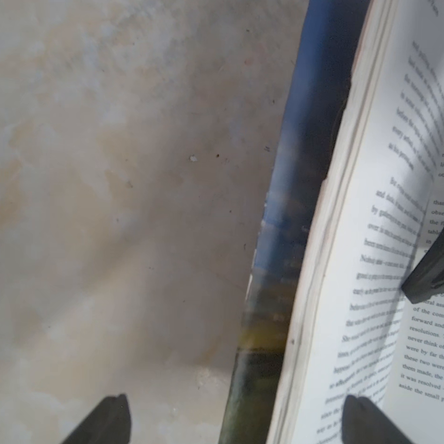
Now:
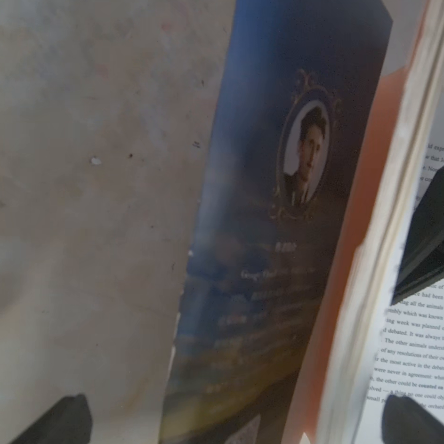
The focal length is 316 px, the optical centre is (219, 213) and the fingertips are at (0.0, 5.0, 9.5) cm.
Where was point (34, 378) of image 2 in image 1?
[139, 318]
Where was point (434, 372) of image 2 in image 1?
out of view
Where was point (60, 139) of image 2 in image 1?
[171, 142]
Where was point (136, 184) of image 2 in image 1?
[221, 177]
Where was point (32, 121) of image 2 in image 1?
[154, 129]
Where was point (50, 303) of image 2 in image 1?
[155, 262]
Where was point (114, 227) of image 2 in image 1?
[203, 208]
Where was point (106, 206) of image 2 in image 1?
[198, 192]
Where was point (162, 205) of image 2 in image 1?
[239, 194]
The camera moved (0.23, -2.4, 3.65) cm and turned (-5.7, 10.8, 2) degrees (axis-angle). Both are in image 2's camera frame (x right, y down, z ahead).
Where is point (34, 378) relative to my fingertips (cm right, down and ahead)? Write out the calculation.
Same point in image 1: (139, 318)
Lens distortion: small
With the camera's turn undone = (139, 318) rotated by (5.7, -10.8, -2) degrees = (78, 294)
Shift in y = 294 - 378 = -84 px
Pixels from centre = 294 - 213 = 81 px
Depth = (focal length * move down - pixels from centre * move ahead) / shift = (316 * (-2.4) - 81 * 3.65) / (-84) = (-758.4 - 295.65) / (-84) = -1054.05 / (-84) = 12.5 cm
Right of the camera ≈ -7.3 cm
Down from the camera ≈ 6.1 cm
From the fingertips = (right, down, depth) - fingertips = (-7.3, 6.1, 12.5) - (0.0, 5.0, 9.5) = (-7.3, 1.1, 3.0) cm
Would closing now pinch that exact spot? no
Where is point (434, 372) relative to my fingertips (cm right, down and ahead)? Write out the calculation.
Same point in image 1: out of view, so can't triangulate
Depth ≈ 21.1 cm
Right of the camera ≈ 14.4 cm
Down from the camera ≈ 9.9 cm
From the fingertips = (right, down, depth) - fingertips = (14.4, 9.9, 21.1) - (0.0, 5.0, 9.5) = (14.4, 4.9, 11.6) cm
Would closing now pinch that exact spot? no
